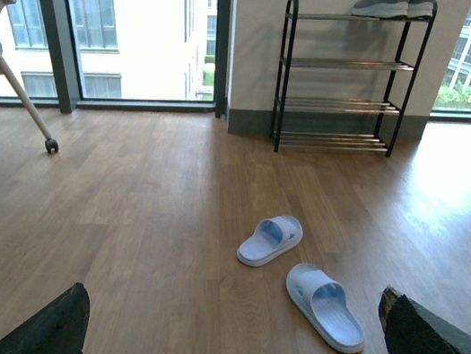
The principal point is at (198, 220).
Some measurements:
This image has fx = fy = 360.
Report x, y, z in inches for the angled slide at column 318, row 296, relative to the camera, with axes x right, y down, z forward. (9.7, 6.1, 29.1)
